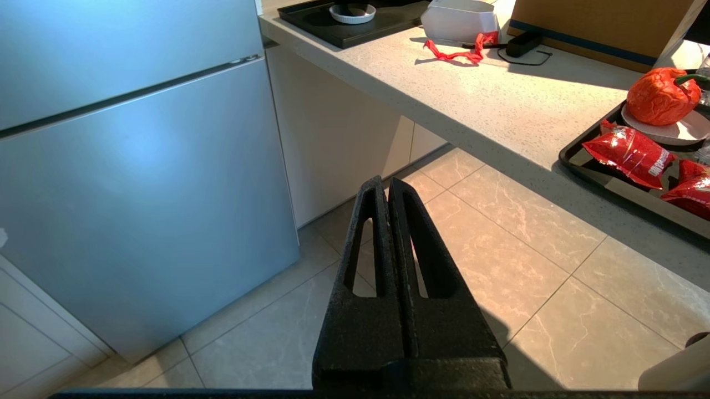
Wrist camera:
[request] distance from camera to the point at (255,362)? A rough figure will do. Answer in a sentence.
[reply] The depth of the point at (255,362) is 114 centimeters.
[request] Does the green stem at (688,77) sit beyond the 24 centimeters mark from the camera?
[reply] yes
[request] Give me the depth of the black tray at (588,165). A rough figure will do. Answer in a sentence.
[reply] In camera coordinates, the black tray at (588,165) has a depth of 48 centimeters.
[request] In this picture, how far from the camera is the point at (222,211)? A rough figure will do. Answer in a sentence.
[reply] The estimated depth of the point at (222,211) from the camera is 100 centimeters.
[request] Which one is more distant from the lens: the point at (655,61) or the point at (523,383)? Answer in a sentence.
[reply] Of the point at (655,61) and the point at (523,383), the more remote from the camera is the point at (523,383).
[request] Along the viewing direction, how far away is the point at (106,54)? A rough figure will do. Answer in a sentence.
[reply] The distance from the camera to the point at (106,54) is 64 centimeters.
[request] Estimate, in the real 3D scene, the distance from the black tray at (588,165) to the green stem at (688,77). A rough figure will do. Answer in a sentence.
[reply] Going straight from the black tray at (588,165) to the green stem at (688,77) covers 21 centimeters.
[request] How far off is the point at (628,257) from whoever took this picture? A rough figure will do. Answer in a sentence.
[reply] Relative to the camera, the point at (628,257) sits at a depth of 146 centimeters.
